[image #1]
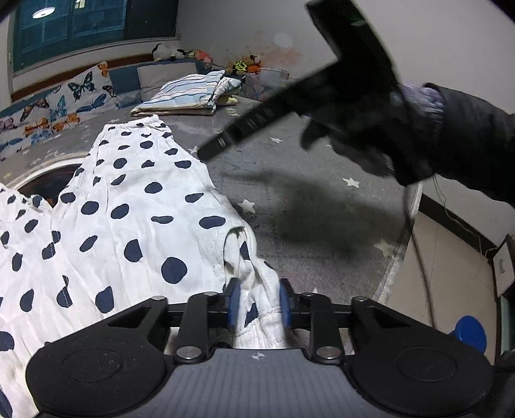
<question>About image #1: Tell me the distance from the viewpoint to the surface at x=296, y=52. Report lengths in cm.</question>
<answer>156</answer>
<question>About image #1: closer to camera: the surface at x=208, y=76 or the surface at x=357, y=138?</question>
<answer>surface at x=357, y=138</answer>
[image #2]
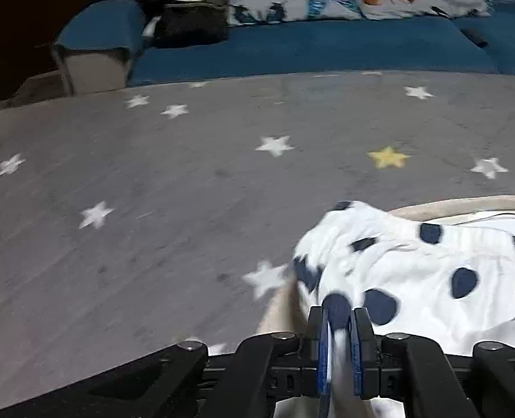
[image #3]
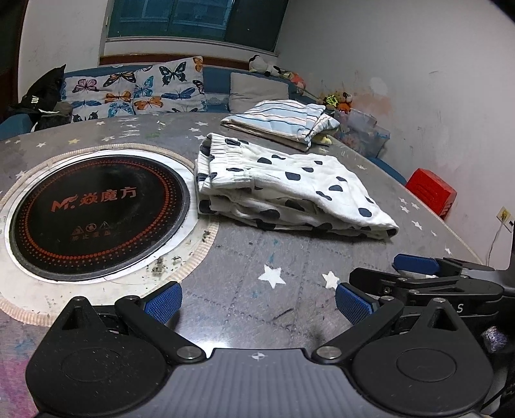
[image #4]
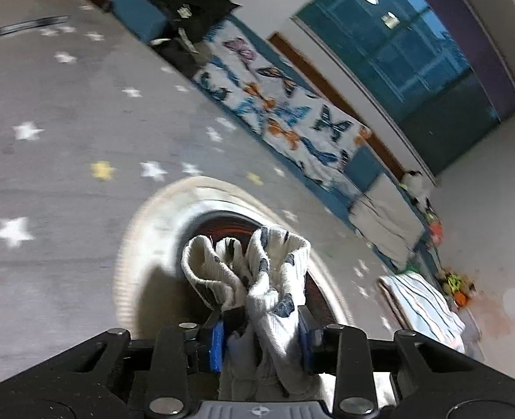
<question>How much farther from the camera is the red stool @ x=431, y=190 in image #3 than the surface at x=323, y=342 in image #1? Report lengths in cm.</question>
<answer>107</answer>
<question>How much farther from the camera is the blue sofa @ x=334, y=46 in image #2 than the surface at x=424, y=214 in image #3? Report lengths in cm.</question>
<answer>79</answer>
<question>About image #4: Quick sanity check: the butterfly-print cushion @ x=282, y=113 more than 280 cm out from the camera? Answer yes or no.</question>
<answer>No.</answer>
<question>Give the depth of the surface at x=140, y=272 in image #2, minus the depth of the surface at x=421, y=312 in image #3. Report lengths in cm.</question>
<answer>16</answer>
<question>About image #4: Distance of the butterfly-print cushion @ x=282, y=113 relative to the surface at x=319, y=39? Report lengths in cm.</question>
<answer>97</answer>
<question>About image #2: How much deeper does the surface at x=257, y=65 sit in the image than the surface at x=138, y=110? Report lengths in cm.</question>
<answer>74</answer>
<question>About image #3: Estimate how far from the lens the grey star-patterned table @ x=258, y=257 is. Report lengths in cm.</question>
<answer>22</answer>
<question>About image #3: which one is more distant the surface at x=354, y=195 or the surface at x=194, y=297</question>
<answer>surface at x=354, y=195</answer>
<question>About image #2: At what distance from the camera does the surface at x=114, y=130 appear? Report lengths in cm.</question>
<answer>36</answer>
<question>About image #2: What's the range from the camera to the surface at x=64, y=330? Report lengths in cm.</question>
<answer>22</answer>
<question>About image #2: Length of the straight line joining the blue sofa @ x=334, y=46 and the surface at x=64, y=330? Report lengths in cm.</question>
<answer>117</answer>
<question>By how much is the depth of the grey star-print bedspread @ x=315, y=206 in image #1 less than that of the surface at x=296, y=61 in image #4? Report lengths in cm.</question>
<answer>182</answer>
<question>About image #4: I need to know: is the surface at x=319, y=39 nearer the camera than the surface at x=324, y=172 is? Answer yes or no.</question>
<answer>No.</answer>
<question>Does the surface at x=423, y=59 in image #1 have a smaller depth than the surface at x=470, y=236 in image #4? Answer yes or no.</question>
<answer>Yes.</answer>
